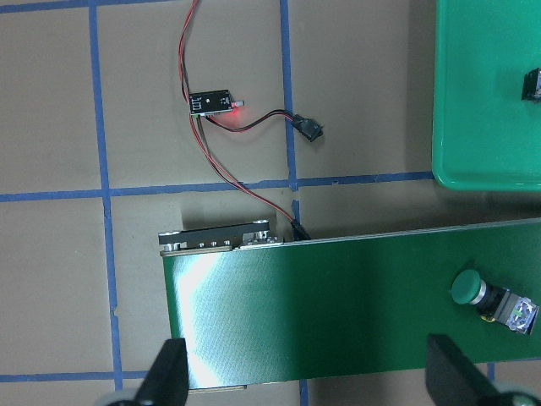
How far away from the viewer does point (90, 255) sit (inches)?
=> I'd say 20.0 in.
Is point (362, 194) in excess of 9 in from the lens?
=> Yes
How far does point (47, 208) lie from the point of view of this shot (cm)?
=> I'd say 50.7 cm.
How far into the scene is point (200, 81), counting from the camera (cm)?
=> About 49.4 cm from the camera.
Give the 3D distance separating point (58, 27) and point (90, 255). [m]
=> About 0.294 m, straight-line.
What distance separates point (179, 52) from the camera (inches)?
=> 19.3 in.
